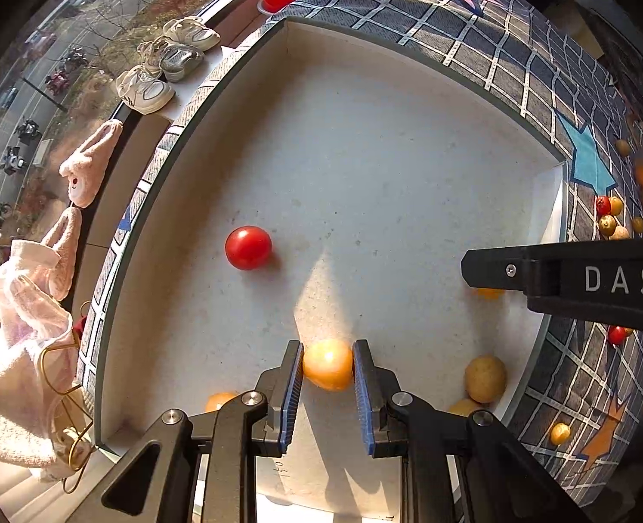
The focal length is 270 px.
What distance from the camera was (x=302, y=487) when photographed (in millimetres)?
119

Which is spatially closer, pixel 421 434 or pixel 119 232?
pixel 421 434

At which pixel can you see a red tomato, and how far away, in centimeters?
(248, 247), 11.4 centimeters

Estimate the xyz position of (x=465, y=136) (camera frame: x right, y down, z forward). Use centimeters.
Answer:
(9.5, -8.5, 14.5)

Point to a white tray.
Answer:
[369, 166]

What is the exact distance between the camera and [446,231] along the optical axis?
0.137 meters

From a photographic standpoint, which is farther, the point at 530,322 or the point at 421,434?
the point at 530,322

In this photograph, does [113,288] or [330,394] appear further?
[330,394]

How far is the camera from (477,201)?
0.140m

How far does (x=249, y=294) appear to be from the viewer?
0.426 ft

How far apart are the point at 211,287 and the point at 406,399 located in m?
0.106

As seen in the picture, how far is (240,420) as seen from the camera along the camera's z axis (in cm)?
6.6

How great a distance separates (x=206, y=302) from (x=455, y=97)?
0.636 feet

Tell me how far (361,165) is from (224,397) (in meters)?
0.143

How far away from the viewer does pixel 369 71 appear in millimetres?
142

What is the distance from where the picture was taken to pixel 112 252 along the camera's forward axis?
135 millimetres

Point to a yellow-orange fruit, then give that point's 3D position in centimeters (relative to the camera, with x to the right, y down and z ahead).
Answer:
(327, 365), at (0.2, 4.2, 10.2)

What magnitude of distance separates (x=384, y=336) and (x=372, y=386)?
49 millimetres

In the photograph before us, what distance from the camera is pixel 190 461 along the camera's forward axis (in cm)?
5.4

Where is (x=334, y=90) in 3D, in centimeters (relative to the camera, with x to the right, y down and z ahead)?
(0.7, -11.0, 14.4)
